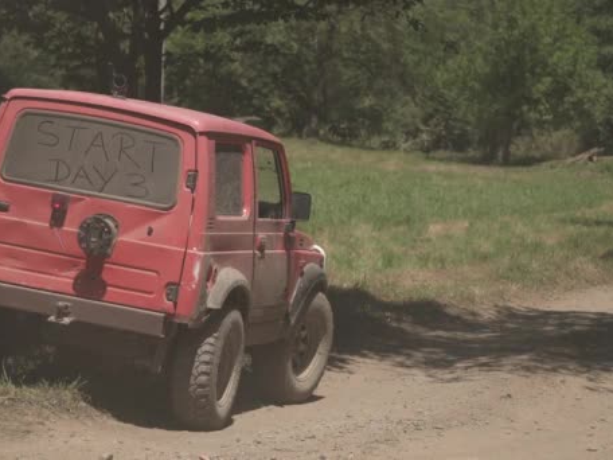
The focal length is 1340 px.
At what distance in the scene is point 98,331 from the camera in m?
8.14

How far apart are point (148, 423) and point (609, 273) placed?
1322 cm

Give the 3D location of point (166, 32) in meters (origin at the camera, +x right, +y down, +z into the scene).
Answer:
(-1.39, -1.95, 13.29)

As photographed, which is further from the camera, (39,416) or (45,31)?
(45,31)

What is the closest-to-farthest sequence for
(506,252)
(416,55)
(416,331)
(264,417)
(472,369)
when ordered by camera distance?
(264,417), (472,369), (416,331), (506,252), (416,55)

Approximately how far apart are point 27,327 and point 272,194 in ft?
6.83

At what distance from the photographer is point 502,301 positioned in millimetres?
17449

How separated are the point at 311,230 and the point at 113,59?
35.0 feet

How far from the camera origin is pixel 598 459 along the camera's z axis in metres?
8.05

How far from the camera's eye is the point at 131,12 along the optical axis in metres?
14.4

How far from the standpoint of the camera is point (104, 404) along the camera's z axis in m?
8.67

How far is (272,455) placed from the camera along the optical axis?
7.74 metres

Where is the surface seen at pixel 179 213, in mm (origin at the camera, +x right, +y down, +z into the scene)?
(-753, -100, 7944)

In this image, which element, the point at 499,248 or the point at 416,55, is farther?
the point at 416,55

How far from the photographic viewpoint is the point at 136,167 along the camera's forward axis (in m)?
8.13

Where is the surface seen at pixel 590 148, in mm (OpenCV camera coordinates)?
(16378, -4685, 76996)

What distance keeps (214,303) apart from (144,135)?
112cm

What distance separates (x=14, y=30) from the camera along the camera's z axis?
13939 millimetres

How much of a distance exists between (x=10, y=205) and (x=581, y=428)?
4.10 metres

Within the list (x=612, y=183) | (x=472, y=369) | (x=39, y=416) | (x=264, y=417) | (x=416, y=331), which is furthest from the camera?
(x=612, y=183)

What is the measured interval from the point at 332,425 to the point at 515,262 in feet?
37.0

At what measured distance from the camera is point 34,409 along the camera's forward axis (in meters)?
7.88

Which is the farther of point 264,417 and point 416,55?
point 416,55
